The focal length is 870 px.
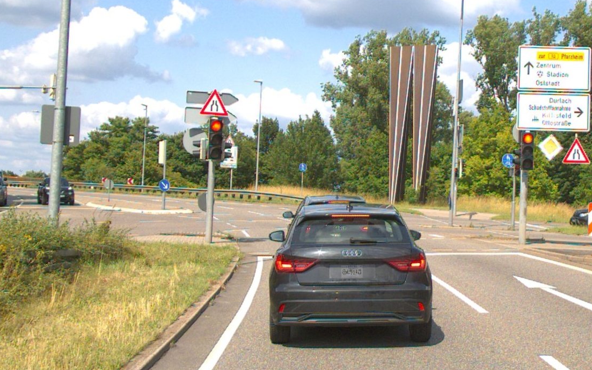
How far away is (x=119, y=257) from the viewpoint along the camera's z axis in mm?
16262

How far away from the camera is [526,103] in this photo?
26.2m

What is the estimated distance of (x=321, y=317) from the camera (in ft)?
28.4

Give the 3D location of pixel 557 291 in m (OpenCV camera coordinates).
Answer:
(4.21, 1.63, 13.61)

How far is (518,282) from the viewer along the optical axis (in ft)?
48.9

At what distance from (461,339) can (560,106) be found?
18.4 metres

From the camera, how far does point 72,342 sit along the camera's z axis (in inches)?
311

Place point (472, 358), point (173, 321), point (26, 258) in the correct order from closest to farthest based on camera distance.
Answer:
1. point (472, 358)
2. point (173, 321)
3. point (26, 258)

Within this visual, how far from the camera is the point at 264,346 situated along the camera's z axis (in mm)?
8901

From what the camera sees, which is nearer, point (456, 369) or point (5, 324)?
point (456, 369)

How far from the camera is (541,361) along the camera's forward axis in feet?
25.9

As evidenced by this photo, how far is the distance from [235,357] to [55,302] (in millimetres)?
2630

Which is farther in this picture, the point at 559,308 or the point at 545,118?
the point at 545,118

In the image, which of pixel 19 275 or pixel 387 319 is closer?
pixel 387 319

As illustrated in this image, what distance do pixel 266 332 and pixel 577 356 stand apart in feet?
11.5

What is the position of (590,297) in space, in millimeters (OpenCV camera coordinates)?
(4465, 1626, 12820)

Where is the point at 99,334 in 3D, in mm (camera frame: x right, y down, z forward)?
(-1869, 1357, 8455)

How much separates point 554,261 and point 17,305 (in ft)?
43.6

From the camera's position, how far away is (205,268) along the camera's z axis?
1585 cm

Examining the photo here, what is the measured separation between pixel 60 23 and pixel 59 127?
61.2 inches

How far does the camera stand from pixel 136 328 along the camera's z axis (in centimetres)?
905

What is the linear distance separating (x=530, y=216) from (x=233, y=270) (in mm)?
40640

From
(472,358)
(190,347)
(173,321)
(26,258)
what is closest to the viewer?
(472,358)
